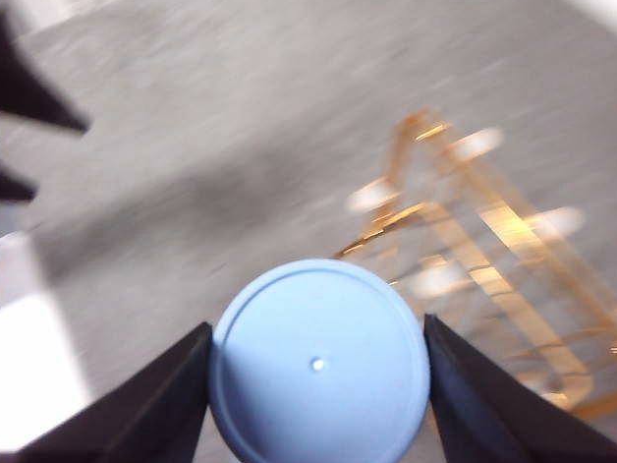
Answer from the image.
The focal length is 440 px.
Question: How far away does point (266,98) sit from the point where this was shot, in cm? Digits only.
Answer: 56.7

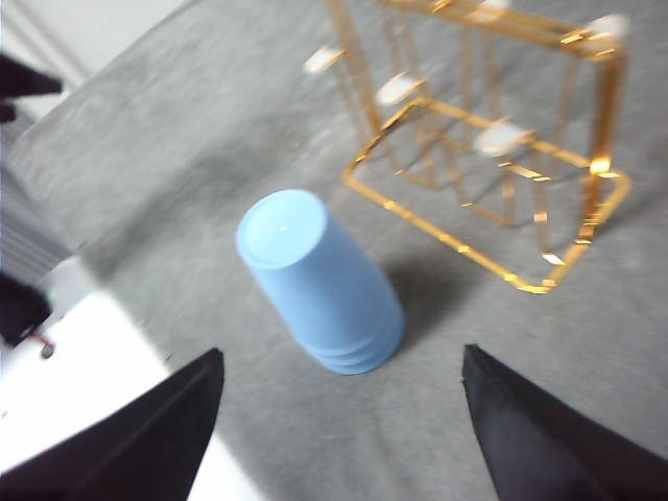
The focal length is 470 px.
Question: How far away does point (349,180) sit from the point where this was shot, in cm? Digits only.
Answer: 47.8

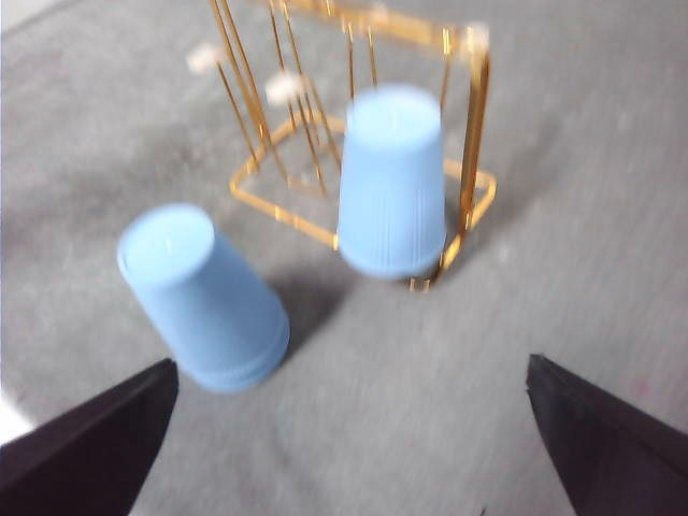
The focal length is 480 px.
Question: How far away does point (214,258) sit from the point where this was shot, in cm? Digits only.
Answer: 26.8

